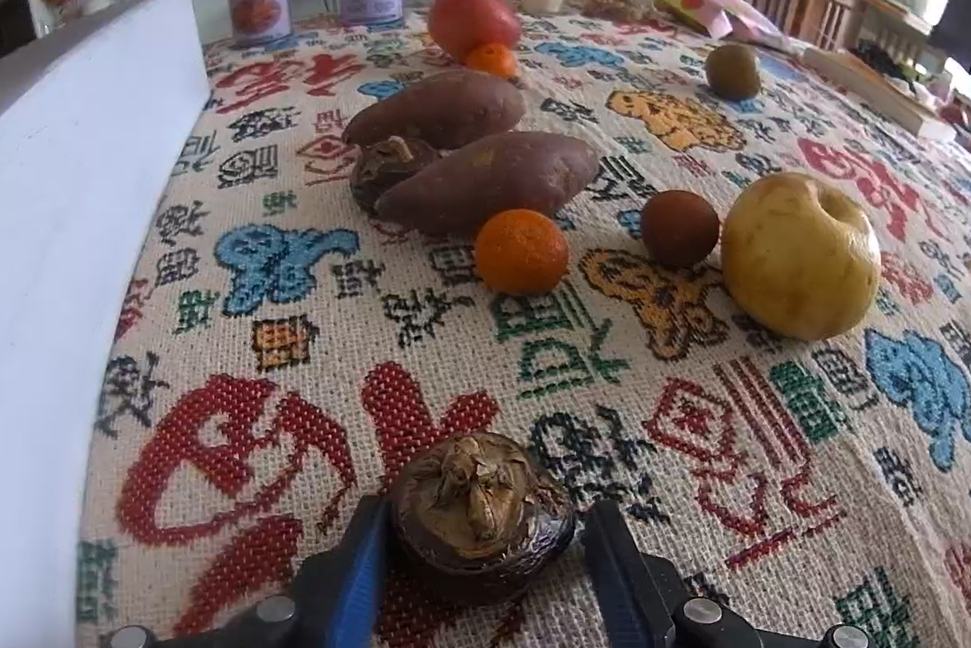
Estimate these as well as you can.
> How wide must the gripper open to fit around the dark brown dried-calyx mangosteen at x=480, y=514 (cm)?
The physical width of the dark brown dried-calyx mangosteen at x=480, y=514 comes out to 3.7 cm.
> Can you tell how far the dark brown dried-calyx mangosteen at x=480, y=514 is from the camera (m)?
The dark brown dried-calyx mangosteen at x=480, y=514 is at a depth of 0.103 m.
